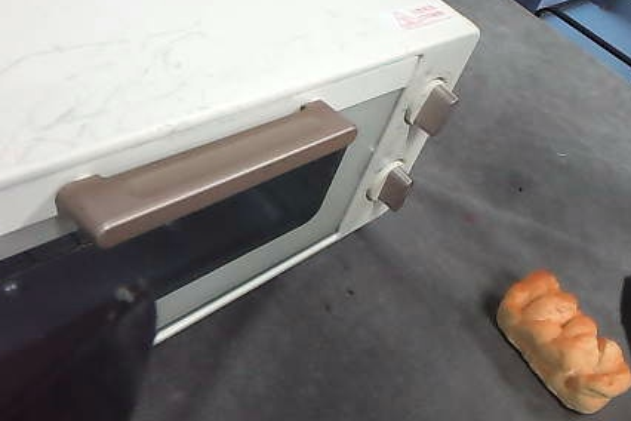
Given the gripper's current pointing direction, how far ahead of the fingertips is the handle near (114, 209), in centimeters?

11.2 cm along the approach axis.

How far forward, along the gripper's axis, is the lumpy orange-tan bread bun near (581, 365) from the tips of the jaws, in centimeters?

27.9 cm more.

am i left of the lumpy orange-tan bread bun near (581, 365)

yes

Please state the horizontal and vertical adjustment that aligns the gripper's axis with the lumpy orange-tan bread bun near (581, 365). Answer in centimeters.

Move 13.1 cm right and 24.2 cm down.

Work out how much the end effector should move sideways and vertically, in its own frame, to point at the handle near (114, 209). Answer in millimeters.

Go 99 mm left and 38 mm down.

